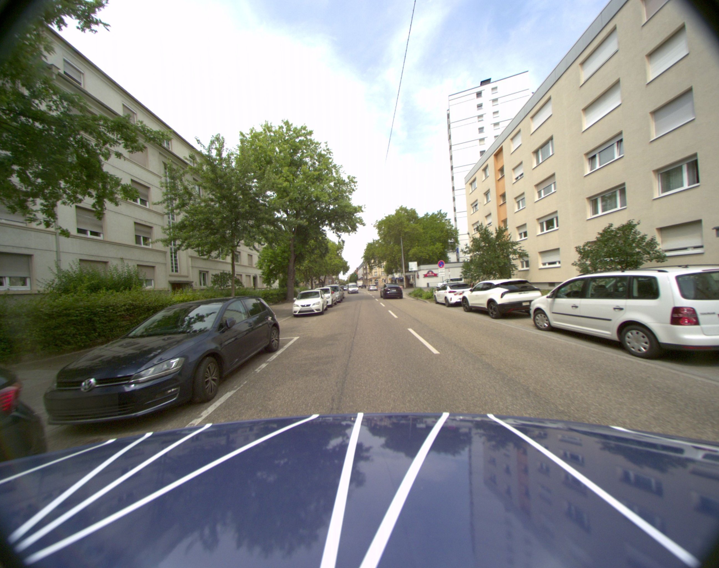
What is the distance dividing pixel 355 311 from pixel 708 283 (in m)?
12.6

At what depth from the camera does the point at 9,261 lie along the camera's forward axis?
11436 millimetres

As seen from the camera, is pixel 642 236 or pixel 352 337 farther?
pixel 642 236

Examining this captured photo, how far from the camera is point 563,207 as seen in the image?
58.2 feet

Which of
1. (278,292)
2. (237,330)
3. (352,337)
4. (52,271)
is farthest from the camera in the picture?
(278,292)

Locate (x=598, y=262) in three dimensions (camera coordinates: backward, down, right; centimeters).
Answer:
(-1232, -107, 1173)

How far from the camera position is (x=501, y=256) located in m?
19.9

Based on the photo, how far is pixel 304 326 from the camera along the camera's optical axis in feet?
36.5

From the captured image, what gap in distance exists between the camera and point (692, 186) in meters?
10.5

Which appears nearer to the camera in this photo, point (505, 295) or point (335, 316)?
point (505, 295)

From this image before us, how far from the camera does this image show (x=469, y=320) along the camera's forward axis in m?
9.81

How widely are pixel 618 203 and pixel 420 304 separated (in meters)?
12.2

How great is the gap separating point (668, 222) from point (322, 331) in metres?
16.3

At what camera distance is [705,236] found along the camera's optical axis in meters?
10.2

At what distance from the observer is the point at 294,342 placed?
7.84 metres

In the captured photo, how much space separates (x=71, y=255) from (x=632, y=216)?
97.7 ft

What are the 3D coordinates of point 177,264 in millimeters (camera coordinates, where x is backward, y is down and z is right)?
(-22335, -1712, -15969)

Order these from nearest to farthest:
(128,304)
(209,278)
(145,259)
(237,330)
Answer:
1. (237,330)
2. (128,304)
3. (145,259)
4. (209,278)

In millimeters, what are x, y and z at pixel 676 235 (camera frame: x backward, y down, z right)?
(-11376, -2196, 14330)

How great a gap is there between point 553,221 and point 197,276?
3206 cm

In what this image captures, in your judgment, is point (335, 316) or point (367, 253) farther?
point (367, 253)

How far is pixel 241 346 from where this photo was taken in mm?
4622

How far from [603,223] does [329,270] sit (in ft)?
224
